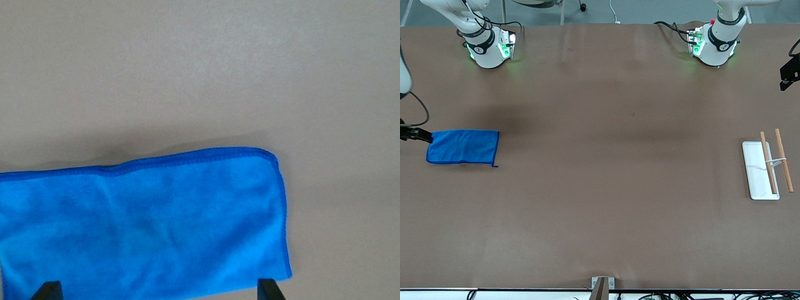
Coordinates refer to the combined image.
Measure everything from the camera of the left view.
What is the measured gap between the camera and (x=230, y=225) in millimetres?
323

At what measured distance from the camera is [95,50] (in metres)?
0.295

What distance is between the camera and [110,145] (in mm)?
310

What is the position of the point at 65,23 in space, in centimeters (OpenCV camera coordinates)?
(-11.9, -11.2, 29.0)

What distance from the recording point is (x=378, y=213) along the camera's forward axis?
1.095ft

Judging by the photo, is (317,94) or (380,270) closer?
(317,94)

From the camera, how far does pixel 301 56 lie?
306 millimetres

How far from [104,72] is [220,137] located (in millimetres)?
122

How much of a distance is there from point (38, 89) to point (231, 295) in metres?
0.280

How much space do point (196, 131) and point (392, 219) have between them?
0.216 m

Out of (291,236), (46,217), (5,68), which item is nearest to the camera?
(5,68)

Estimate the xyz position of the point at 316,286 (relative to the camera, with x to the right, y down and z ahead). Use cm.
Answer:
(12.1, 14.3, 34.4)

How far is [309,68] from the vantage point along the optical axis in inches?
12.11

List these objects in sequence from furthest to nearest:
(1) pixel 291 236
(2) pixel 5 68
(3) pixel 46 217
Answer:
(1) pixel 291 236 > (3) pixel 46 217 > (2) pixel 5 68

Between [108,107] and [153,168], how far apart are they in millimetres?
71

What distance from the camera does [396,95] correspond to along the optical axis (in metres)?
0.316

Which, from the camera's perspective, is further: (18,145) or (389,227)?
(389,227)

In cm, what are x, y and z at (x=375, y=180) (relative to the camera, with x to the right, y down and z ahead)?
(17.1, 3.0, 32.8)

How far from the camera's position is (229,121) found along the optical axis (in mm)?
312

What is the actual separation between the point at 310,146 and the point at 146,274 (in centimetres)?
20.6

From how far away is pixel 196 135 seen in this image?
0.313 meters

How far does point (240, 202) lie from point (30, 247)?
215mm

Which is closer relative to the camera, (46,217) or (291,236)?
(46,217)
